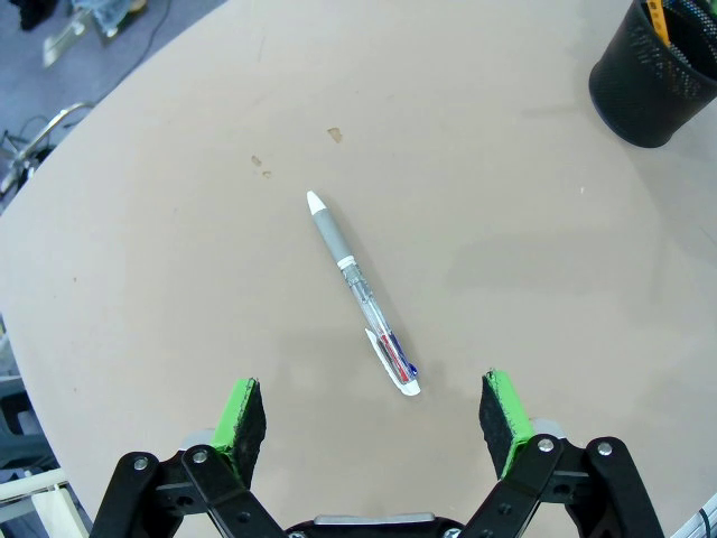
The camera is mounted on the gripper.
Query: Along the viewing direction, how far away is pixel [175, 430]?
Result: 25.7 cm.
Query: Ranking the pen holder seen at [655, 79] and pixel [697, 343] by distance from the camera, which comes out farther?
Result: Pixel [697, 343].
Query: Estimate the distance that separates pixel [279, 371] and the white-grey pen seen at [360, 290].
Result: 7.4 cm.
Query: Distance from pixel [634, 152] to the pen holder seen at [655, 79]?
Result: 7.5 cm.
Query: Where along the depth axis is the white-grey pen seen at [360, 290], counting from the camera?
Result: 24.2 cm.
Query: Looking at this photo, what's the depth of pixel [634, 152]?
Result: 23.3 cm.
